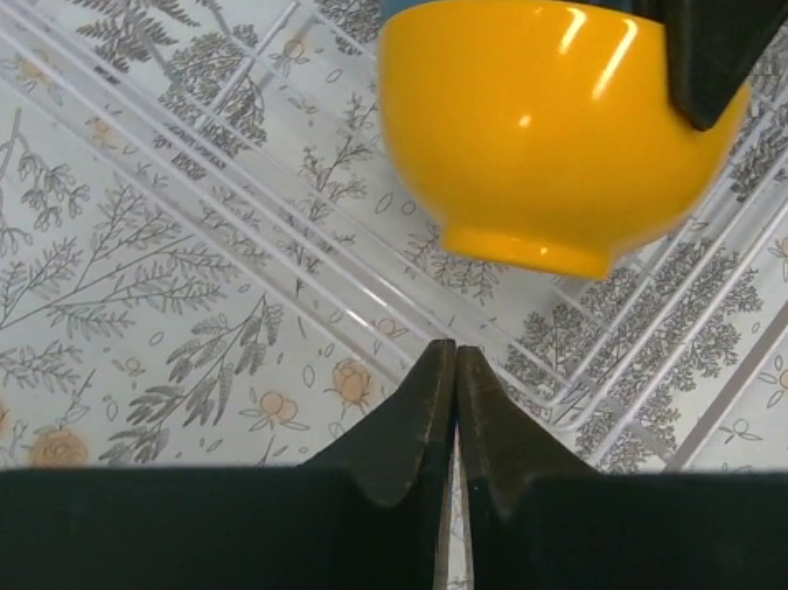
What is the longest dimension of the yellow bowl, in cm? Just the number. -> 9.3
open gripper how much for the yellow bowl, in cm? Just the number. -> 6.6
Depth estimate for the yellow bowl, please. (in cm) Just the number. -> 15.1
